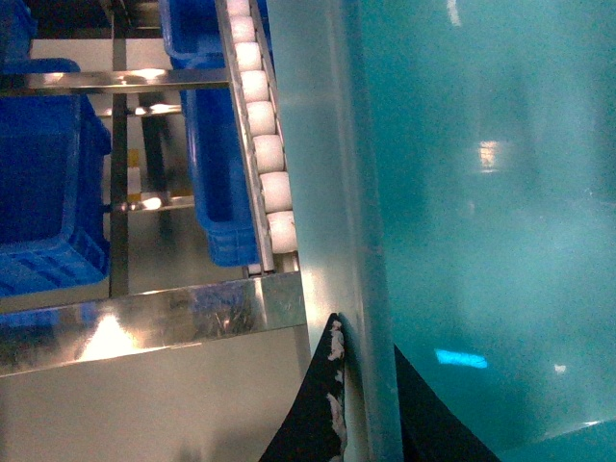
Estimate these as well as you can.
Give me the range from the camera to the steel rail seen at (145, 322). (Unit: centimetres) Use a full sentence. Relative to the camera, the steel rail seen at (145, 322) sits at a depth of 24.8 centimetres.
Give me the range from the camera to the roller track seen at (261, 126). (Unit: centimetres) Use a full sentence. Relative to the camera, the roller track seen at (261, 126) sits at a depth of 32.5 centimetres.
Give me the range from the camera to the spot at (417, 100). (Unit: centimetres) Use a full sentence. Relative to the camera, the spot at (417, 100) sits at a depth of 17.3 centimetres.
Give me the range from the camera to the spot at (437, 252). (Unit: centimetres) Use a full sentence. Relative to the camera, the spot at (437, 252) sits at a depth of 16.9 centimetres.
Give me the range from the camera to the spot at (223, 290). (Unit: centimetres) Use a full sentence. Relative to the camera, the spot at (223, 290) sits at a depth of 26.3 centimetres.
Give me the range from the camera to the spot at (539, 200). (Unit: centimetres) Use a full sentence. Relative to the camera, the spot at (539, 200) sits at a depth of 18.5 centimetres.
